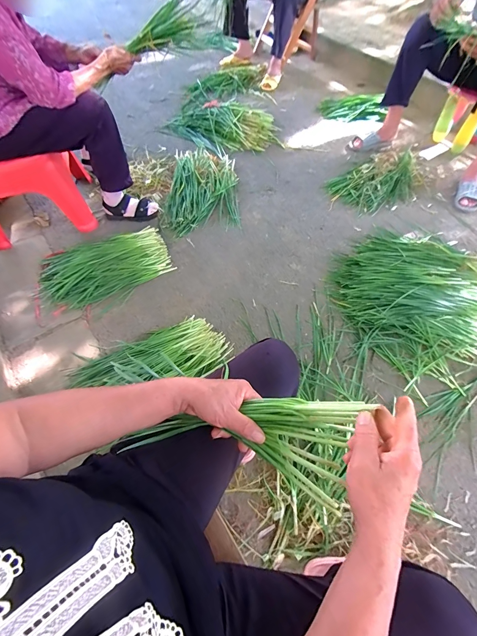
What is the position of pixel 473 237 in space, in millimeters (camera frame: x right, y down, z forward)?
(979, -336, 1227)

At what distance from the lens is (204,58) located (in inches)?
85.17

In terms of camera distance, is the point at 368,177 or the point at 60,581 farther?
the point at 368,177

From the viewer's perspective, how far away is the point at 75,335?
988mm

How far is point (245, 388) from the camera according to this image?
1.283 feet

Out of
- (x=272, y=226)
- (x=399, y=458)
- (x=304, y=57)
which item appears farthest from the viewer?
(x=304, y=57)

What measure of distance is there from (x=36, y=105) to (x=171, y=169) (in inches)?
23.57

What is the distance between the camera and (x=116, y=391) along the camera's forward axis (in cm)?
36.1

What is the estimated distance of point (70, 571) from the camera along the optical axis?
0.649 ft

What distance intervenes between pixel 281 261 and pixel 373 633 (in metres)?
1.040

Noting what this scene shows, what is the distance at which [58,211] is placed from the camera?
138.3 cm

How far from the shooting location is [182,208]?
4.113 feet

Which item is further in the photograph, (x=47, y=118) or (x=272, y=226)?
(x=272, y=226)

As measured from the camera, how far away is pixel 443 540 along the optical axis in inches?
27.36

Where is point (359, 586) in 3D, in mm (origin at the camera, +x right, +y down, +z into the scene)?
(99, 219, 241)

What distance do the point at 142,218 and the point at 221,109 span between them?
822mm

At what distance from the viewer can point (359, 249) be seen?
115.8 cm

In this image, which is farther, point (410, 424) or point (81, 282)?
point (81, 282)

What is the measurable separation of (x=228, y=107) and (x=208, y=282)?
1.099 m

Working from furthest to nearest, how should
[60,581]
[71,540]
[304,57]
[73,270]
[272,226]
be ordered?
[304,57] → [272,226] → [73,270] → [71,540] → [60,581]

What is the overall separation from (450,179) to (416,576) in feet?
5.418

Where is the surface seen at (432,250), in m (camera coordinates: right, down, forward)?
(0.730, -0.254, 1.110)

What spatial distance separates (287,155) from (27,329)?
4.602ft
